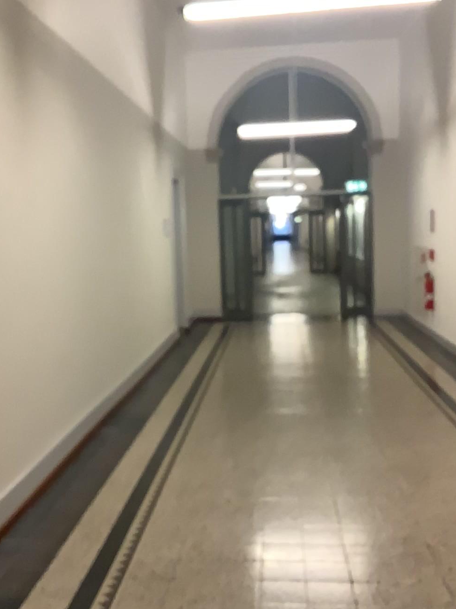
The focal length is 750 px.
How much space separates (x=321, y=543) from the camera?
12.2ft

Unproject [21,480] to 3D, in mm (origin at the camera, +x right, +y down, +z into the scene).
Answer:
(-1192, 1013, 4313)

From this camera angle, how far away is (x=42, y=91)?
4.79 m

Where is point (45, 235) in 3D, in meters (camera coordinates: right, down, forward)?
(-1.20, -0.45, 4.88)

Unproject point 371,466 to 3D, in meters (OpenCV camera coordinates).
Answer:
(0.91, 1.03, 4.84)

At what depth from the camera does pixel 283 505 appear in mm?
4240

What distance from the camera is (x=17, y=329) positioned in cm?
434

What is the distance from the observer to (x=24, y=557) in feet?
11.8

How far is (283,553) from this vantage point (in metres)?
3.61

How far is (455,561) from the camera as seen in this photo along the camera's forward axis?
3523 mm

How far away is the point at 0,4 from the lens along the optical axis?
415 cm

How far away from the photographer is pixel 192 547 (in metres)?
3.71
